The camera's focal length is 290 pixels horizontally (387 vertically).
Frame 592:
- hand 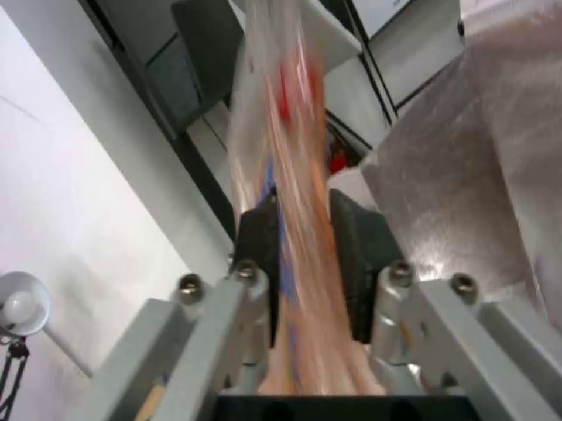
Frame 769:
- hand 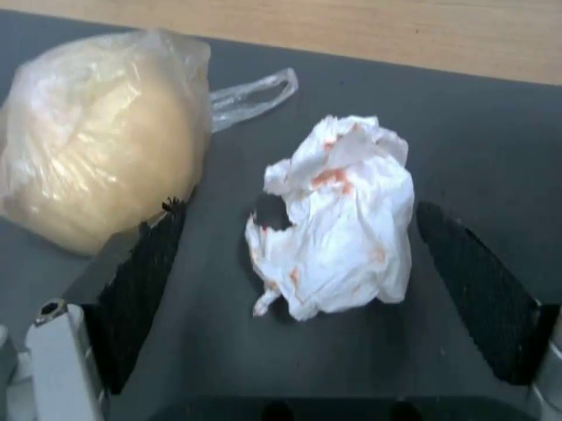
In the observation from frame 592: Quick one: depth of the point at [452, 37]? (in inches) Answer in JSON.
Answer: {"result_in": 102.2}
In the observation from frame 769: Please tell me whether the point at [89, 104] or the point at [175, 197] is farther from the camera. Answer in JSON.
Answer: {"result": "point at [175, 197]"}
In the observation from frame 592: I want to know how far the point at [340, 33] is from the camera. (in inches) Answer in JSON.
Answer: {"result_in": 55.5}
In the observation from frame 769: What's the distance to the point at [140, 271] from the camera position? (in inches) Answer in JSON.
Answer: {"result_in": 3.5}
